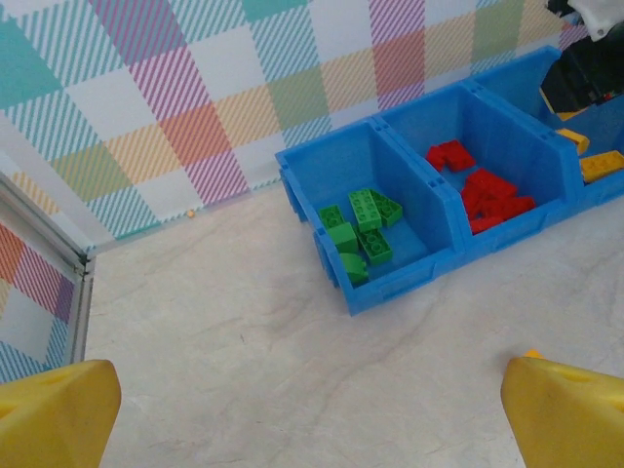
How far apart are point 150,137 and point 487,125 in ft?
1.643

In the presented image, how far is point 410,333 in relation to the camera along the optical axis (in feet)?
1.481

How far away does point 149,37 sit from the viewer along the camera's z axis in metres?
0.498

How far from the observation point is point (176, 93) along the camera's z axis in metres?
0.556

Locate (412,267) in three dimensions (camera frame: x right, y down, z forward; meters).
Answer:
(0.124, 0.038, 0.444)

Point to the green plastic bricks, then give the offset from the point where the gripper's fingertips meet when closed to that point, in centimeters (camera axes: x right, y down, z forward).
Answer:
[359, 229], offset (7.2, -4.3, 43.6)

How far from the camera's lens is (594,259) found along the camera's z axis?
462mm

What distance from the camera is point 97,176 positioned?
607 millimetres

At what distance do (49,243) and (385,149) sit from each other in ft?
1.848

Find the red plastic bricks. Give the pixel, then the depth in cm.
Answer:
(483, 190), 54.2 cm

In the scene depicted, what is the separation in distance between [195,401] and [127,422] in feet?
0.281

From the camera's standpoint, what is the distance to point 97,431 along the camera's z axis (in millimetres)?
85

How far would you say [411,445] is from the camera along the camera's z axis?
37.8 cm

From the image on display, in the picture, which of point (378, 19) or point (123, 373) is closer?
point (123, 373)

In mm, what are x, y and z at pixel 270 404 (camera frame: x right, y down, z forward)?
(-41, 192, 432)

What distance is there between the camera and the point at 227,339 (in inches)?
19.61

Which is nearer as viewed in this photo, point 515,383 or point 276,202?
point 515,383

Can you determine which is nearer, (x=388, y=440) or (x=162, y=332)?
(x=388, y=440)

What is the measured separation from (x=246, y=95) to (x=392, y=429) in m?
0.494
